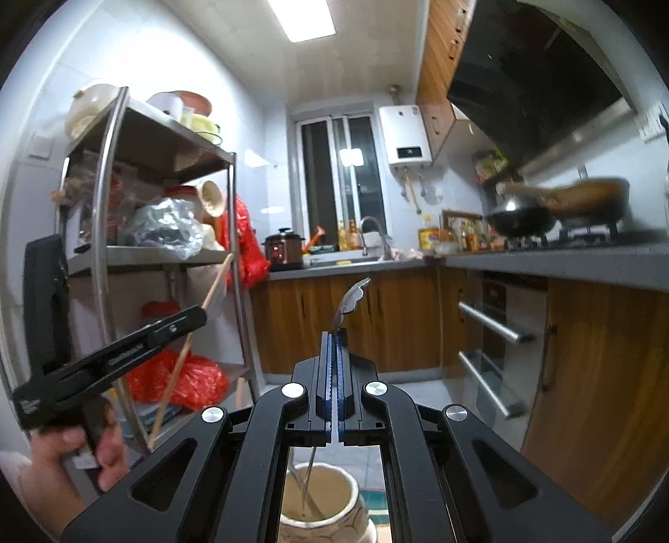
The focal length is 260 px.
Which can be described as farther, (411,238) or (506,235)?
(411,238)

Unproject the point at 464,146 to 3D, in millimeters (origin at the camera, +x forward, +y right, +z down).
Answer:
(1427, 874, -879)

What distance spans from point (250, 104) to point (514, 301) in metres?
2.23

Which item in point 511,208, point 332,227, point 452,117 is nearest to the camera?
point 511,208

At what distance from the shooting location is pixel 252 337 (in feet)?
5.36

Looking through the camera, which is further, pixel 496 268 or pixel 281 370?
pixel 281 370

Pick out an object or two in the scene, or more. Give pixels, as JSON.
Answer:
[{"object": "thin metal utensil", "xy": [349, 303]}]

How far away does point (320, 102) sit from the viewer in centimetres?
208.2

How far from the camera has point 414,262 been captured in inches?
56.41

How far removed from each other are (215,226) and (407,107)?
5.760ft

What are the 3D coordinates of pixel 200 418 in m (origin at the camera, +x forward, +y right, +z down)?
(0.061, -0.041, 0.043)

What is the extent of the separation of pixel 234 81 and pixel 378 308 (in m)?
1.97

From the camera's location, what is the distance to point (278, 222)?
203.1 cm

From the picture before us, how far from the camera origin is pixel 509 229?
86.2cm

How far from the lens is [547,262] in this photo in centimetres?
34.9

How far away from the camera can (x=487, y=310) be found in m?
0.73

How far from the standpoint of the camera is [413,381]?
4.903 feet

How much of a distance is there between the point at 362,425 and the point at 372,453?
1112 millimetres
